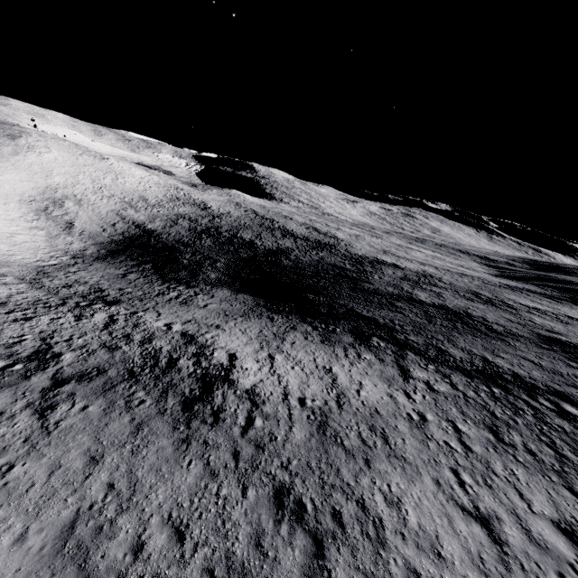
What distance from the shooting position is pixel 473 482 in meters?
11.7

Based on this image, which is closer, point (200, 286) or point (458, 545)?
point (458, 545)

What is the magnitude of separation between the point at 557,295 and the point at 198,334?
245 feet

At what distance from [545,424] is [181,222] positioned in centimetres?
7784

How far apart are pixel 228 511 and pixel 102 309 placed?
79.9ft

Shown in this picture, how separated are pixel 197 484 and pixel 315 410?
6862 millimetres

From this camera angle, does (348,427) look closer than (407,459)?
No

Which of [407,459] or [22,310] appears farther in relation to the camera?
[22,310]

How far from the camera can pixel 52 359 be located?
16.0 metres

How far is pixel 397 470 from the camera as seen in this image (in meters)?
11.7

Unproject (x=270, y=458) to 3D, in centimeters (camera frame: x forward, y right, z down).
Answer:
(1124, -72, 659)

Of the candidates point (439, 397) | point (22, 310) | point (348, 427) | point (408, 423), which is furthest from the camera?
point (22, 310)

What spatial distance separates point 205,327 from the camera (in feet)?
83.7

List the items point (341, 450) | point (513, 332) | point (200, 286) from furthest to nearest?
point (200, 286) → point (513, 332) → point (341, 450)

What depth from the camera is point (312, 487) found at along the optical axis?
10250 mm

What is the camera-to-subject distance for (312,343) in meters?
24.4

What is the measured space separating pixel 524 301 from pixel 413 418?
2010 inches

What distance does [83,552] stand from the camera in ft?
23.7

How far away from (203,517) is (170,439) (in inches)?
145

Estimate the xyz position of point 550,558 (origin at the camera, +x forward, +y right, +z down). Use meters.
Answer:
(9.15, 8.28, 8.53)

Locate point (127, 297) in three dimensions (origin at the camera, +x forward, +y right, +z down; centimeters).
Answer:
(3250, -1813, 96)

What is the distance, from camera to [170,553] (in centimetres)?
752

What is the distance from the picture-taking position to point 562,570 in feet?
29.0
